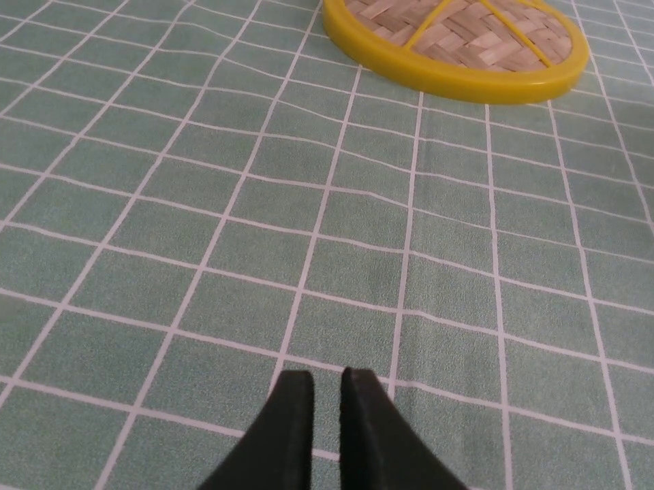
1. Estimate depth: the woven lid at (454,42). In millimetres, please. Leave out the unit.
449
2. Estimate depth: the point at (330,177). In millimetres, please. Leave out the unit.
342
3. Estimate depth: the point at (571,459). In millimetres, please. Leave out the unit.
237
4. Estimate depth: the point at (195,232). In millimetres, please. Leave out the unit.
291
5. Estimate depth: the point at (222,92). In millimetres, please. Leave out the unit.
387
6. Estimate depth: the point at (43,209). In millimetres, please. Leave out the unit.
283
